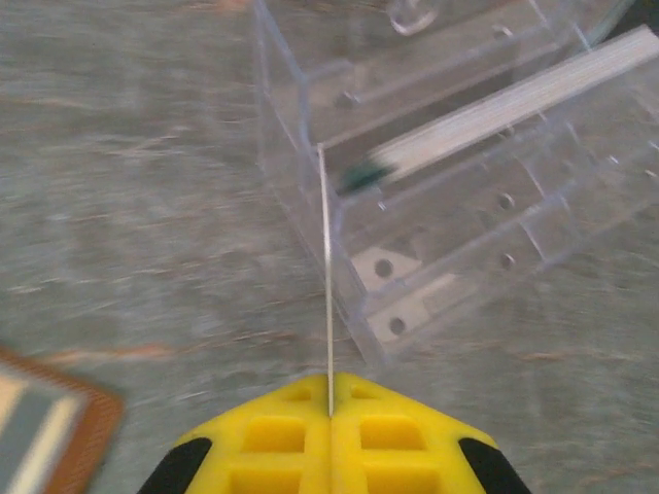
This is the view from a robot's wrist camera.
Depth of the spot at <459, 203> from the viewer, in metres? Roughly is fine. 0.19
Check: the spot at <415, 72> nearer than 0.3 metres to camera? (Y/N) Y
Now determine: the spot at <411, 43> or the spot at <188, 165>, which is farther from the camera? spot at <411, 43>
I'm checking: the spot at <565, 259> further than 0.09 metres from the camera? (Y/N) Y
